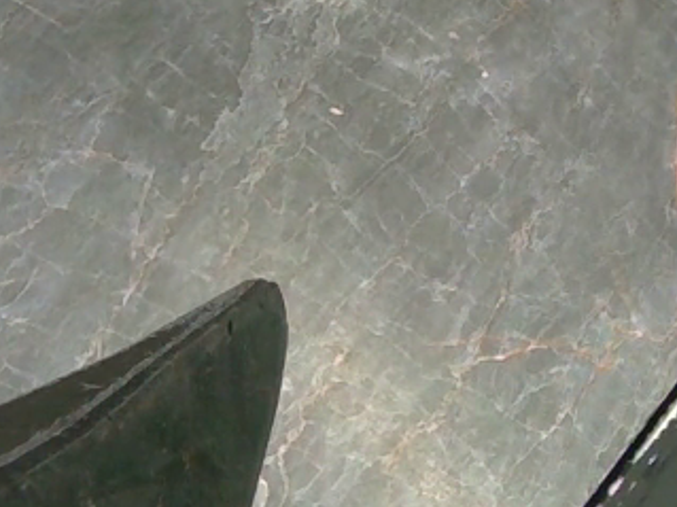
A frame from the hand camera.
[request] What is the depth value of the surface at 164,319?
[reply] Around 15.3 inches
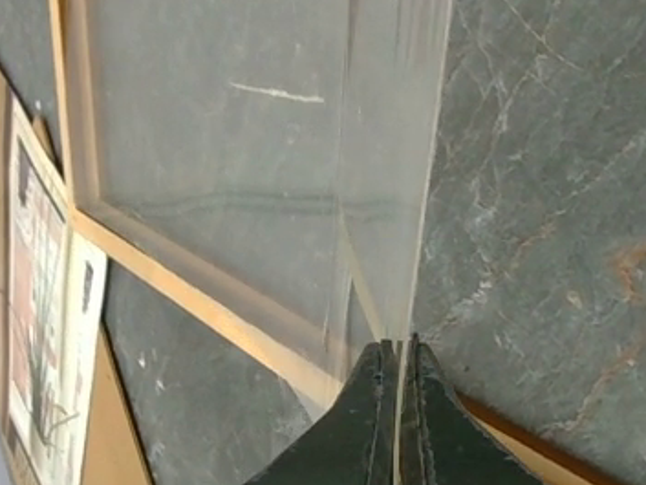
[request] What is the depth value of the surface at 343,10?
[reply] Around 10.6 inches
